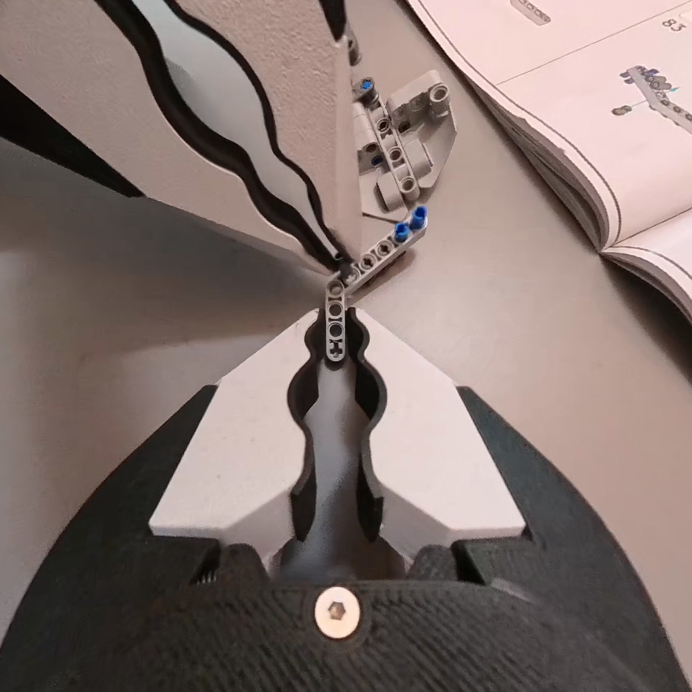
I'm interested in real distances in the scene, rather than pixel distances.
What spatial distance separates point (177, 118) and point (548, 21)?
20.3 centimetres

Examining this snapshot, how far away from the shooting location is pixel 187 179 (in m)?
0.095

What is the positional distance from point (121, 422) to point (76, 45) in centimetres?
12.1

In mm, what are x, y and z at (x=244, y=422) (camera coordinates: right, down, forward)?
(-23, 17, 83)

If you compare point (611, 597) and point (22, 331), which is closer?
point (611, 597)

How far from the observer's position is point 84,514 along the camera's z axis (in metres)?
0.064

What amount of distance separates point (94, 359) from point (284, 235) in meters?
0.103

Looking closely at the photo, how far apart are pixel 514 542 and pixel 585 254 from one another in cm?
13.9

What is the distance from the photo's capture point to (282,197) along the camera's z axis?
0.544 ft

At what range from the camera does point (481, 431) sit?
82mm

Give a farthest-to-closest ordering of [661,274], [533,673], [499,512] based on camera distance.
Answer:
[661,274]
[499,512]
[533,673]

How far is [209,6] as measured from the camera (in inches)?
2.85

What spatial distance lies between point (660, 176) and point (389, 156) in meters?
0.105

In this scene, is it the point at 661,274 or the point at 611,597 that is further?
the point at 661,274

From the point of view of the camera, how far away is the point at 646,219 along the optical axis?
6.05 inches

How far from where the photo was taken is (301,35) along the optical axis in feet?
0.258

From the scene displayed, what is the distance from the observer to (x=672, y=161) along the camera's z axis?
0.498 ft

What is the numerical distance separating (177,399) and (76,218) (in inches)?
4.02

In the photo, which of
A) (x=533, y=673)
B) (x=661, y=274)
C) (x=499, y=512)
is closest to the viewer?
(x=533, y=673)

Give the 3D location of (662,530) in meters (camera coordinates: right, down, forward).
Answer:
(0.106, 0.062, 0.131)

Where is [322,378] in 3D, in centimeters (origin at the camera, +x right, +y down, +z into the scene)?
(-1.0, 1.2, 14.9)

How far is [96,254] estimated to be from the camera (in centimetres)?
16.8
